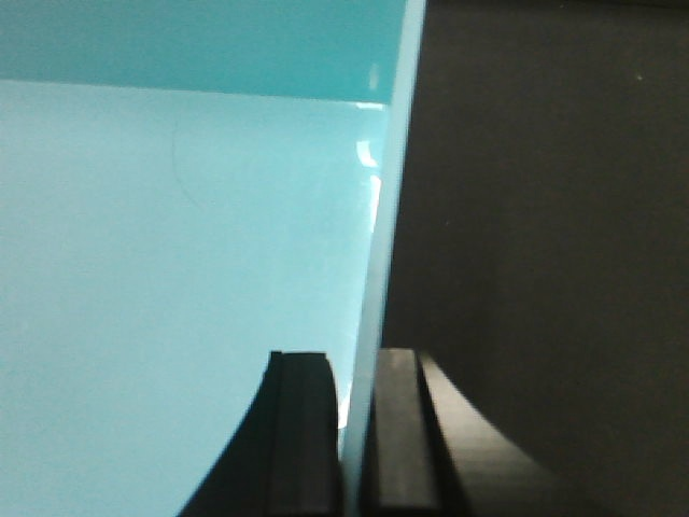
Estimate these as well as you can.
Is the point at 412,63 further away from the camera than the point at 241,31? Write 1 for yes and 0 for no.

0

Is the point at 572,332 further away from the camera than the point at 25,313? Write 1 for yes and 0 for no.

1

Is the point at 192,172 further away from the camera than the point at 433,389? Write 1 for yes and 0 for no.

1

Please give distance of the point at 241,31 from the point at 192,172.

6.0 cm

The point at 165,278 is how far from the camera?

21.3 cm

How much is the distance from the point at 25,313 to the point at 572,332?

43.3 cm

